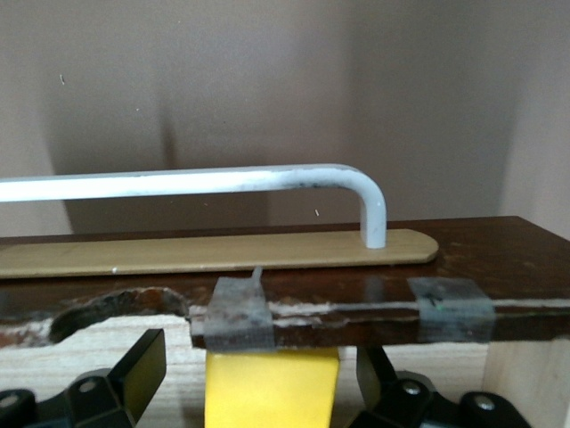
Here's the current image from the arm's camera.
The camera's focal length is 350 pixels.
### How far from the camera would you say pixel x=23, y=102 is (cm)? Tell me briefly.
Depth: 26 centimetres.

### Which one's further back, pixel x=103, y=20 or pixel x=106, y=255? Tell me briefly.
Pixel x=103, y=20.

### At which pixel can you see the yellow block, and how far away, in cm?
x=272, y=387, 13 centimetres

